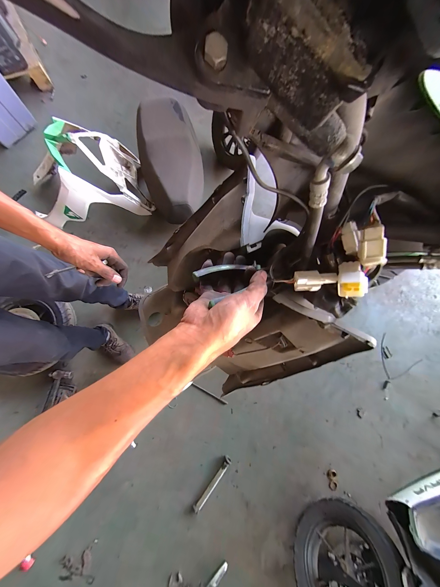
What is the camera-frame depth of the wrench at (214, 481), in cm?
95.6
